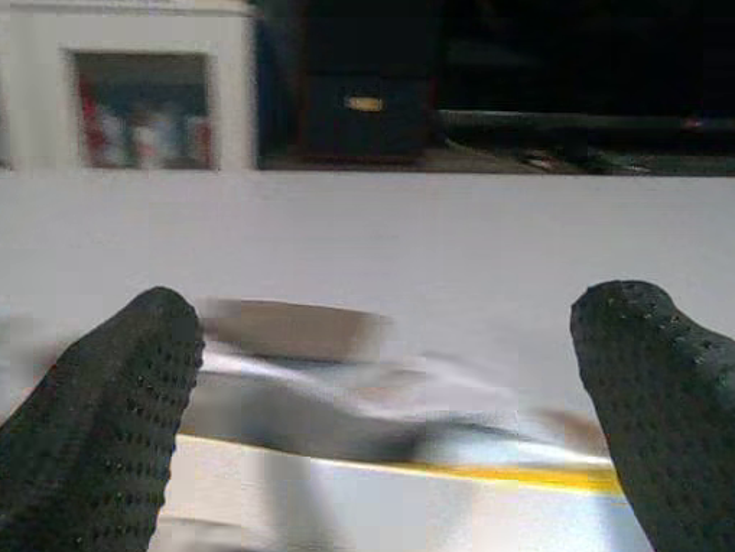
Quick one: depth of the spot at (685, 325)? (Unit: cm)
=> 8.0 cm
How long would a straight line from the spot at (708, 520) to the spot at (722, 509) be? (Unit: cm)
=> 0.3 cm
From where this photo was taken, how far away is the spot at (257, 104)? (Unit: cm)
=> 107.8 cm
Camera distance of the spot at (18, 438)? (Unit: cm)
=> 6.0 cm
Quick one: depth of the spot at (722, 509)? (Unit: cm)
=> 6.7 cm
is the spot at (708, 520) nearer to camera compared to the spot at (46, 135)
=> yes
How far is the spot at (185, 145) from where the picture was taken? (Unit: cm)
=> 100.1 cm
